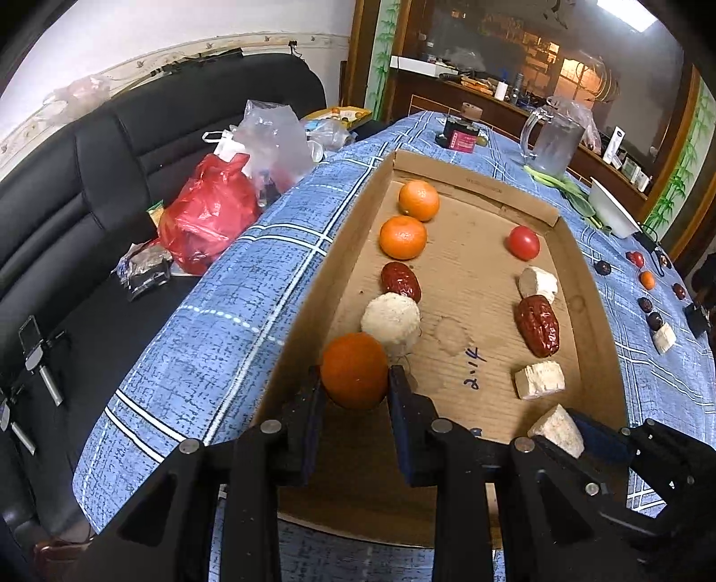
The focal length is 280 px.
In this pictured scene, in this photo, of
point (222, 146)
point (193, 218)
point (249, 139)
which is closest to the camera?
point (193, 218)

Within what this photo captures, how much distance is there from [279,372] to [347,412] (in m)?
0.04

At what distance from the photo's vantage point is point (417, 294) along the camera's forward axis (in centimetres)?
16.1

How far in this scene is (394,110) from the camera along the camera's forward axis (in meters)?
1.05

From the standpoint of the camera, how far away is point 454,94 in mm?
819

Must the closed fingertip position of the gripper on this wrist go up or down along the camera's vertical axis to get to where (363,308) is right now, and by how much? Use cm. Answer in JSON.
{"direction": "up", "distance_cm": 3.1}

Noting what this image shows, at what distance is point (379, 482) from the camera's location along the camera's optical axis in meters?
0.11

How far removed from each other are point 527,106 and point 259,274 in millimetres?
1217

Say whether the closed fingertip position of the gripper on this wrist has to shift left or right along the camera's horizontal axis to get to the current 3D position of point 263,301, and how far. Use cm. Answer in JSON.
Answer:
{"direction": "left", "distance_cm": 5.2}

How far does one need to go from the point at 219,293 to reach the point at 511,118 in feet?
3.65

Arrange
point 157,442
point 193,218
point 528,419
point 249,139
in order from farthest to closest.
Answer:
point 249,139 → point 193,218 → point 528,419 → point 157,442

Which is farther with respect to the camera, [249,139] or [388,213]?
[249,139]

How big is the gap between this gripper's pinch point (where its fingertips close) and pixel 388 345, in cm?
2.1

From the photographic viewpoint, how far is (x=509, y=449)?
0.206 ft

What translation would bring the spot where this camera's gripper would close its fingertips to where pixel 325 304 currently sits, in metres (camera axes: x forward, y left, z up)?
(0.016, 0.016, 0.033)

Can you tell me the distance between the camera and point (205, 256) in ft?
1.70

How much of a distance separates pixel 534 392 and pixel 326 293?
130 millimetres

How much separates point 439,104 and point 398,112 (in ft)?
0.74

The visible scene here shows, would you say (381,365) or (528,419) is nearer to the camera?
(381,365)

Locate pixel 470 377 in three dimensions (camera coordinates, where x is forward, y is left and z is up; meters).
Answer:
(0.145, -0.066, -0.044)

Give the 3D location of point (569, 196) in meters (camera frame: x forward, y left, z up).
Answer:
(0.369, -0.396, 0.196)

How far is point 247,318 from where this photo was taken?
5.51 inches

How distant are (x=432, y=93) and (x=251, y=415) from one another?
1.26 metres

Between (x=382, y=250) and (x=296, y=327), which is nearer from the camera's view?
(x=296, y=327)

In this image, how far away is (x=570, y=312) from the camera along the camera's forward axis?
0.19 m

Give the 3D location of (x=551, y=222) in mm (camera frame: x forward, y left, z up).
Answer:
(245, -221, 89)

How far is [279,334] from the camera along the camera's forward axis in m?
0.14
